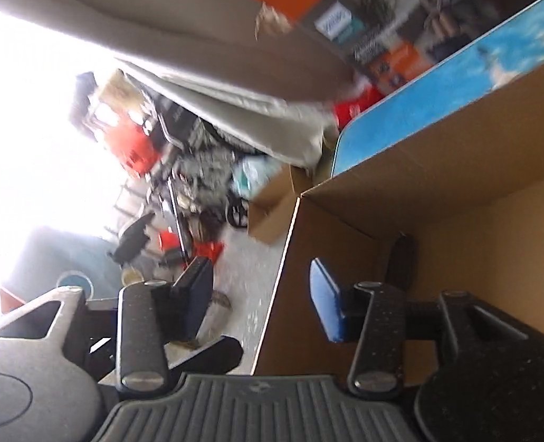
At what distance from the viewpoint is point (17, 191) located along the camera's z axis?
1996mm

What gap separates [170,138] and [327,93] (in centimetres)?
76.8

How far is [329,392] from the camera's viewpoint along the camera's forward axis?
0.196ft

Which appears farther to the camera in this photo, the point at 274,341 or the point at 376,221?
the point at 376,221

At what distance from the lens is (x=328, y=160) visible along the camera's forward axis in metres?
1.597

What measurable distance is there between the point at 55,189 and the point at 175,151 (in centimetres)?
91.6

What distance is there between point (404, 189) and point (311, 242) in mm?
104

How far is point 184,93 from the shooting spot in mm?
1424

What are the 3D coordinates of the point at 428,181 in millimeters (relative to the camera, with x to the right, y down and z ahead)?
(131, -31, 312)

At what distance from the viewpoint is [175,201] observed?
5.853ft

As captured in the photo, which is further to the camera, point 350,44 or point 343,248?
point 350,44

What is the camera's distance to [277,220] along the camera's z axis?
160.0 centimetres

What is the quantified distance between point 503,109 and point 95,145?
2408 mm

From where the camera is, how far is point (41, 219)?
207.5cm

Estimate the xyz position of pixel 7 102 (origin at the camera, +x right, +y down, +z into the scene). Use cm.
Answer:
(-158.3, -66.6, 189.6)

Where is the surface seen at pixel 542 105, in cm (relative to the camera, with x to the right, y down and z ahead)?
(18.1, -7.0, 21.0)

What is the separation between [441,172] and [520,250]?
0.098 m

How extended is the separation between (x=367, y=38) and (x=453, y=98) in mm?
653

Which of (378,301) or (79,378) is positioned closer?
(79,378)

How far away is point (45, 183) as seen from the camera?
209.9 centimetres

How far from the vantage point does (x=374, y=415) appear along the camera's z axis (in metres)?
0.055

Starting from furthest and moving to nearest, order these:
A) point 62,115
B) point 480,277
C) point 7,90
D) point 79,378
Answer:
point 62,115
point 7,90
point 480,277
point 79,378

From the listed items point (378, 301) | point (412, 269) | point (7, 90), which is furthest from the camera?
point (7, 90)
